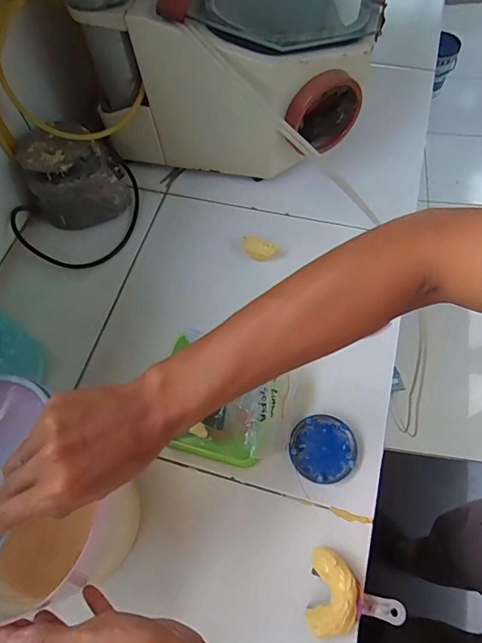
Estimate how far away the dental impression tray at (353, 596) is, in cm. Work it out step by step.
Edge pixels: (305, 612), (406, 613)
Real size ≈ 10.3 cm
Size in the image = √((406 − 305)² + (613 − 612)²) = 101 px
Focal length ≈ 420 px
Distance = focal length × real size ÷ size in the image = 420 × 10.3 ÷ 101 = 42.8 cm
